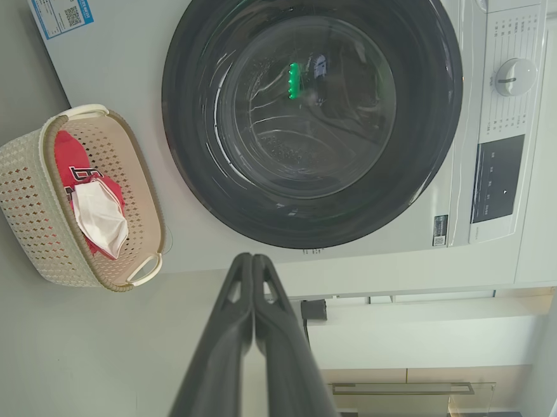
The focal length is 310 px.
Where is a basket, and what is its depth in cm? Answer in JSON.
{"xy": [22, 168], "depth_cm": 39.1}
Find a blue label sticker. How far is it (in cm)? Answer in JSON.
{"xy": [59, 4], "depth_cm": 48.0}
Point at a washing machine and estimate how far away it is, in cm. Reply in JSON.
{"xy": [324, 104], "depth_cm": 52.5}
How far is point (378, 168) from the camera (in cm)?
52.7
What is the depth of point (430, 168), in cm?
48.5
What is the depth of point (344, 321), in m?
3.282
